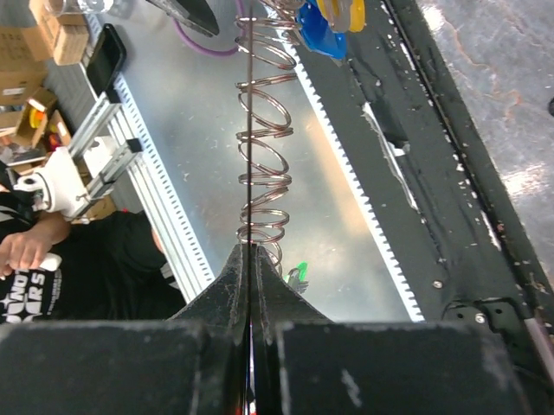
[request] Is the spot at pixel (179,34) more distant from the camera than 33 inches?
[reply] No
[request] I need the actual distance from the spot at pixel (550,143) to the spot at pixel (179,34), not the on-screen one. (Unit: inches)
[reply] 19.9 inches
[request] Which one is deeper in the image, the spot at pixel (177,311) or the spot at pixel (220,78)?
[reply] The spot at pixel (177,311)
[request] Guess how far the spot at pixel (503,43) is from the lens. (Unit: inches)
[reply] 13.8 inches
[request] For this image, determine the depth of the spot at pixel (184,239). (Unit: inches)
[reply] 28.4 inches
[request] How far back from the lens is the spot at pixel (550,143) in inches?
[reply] 13.9 inches
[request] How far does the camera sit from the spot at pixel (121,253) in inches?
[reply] 40.1 inches
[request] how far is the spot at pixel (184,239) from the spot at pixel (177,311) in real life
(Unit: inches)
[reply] 13.7 inches
